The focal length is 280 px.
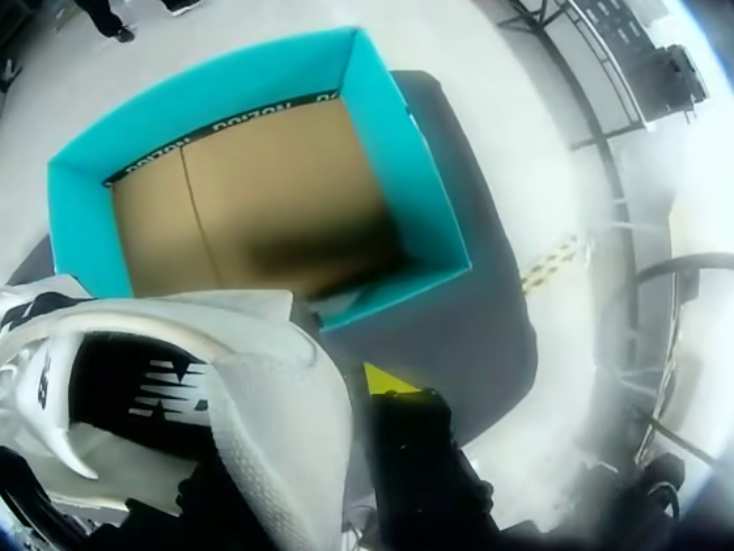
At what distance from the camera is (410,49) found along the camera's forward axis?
117.0 centimetres

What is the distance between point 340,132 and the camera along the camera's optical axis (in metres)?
0.355

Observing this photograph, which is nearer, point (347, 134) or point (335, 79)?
point (335, 79)

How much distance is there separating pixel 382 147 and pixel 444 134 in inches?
6.62

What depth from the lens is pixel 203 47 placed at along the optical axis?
2.875ft

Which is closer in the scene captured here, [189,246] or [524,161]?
[189,246]

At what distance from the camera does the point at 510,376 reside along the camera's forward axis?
47.0cm

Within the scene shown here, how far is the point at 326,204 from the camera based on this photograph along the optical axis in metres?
0.359

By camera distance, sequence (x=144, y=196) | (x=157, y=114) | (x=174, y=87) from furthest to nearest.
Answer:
1. (x=144, y=196)
2. (x=157, y=114)
3. (x=174, y=87)

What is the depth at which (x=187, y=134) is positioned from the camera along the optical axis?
280 millimetres

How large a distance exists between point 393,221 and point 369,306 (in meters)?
0.177

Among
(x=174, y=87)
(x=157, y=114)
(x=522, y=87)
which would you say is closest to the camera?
(x=174, y=87)

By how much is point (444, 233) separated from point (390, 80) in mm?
164

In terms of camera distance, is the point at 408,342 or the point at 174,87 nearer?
the point at 174,87

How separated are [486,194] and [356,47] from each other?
31.2cm

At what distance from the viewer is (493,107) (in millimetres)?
1314

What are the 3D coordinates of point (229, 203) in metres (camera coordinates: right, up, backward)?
(-0.182, 0.095, -0.327)

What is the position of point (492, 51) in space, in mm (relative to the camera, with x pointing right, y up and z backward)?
(939, 1534, -1310)

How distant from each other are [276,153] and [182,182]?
142 millimetres

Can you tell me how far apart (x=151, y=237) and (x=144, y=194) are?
0.067 metres

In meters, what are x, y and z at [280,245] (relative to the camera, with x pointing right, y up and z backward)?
(-0.113, 0.039, -0.348)

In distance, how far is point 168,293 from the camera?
31.2cm

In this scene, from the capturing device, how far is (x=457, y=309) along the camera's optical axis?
0.425 metres
